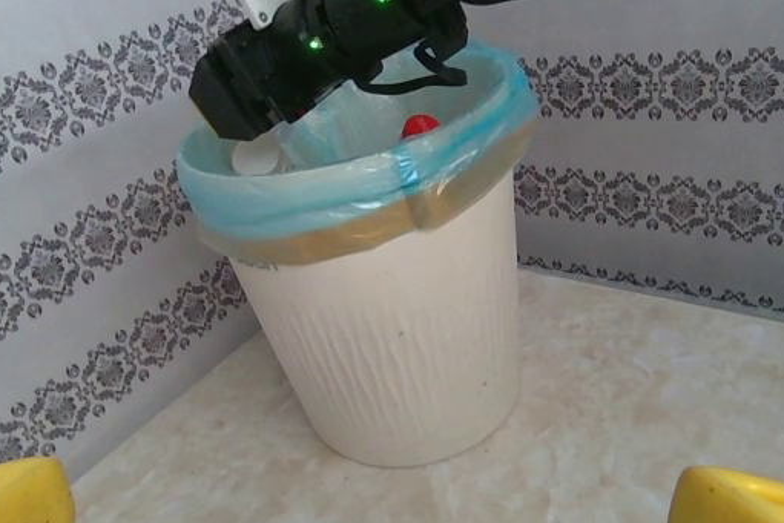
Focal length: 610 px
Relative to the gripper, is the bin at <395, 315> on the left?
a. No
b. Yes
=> a
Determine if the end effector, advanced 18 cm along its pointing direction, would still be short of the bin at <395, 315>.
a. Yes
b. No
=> a
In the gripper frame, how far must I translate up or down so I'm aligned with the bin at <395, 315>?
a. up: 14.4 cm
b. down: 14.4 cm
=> b
